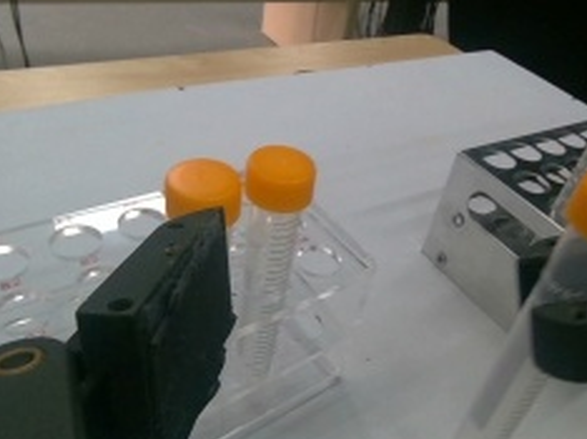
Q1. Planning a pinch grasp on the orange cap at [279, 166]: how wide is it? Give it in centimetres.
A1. 2.0 centimetres

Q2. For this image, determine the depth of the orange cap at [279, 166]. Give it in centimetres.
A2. 16.1 centimetres

